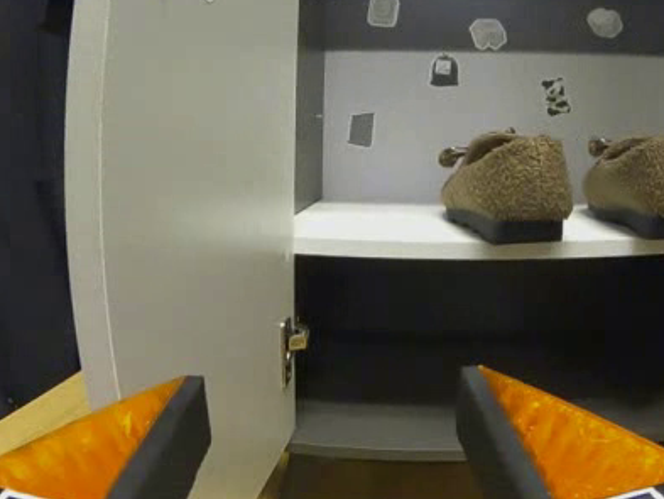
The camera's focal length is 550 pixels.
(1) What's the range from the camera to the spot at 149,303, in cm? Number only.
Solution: 21.7
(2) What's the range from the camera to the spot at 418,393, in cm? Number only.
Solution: 62.2
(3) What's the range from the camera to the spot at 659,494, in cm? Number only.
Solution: 8.2
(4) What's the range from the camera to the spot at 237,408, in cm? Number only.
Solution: 35.1
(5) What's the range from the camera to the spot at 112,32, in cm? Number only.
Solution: 16.1
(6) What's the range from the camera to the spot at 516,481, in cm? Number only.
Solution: 10.6
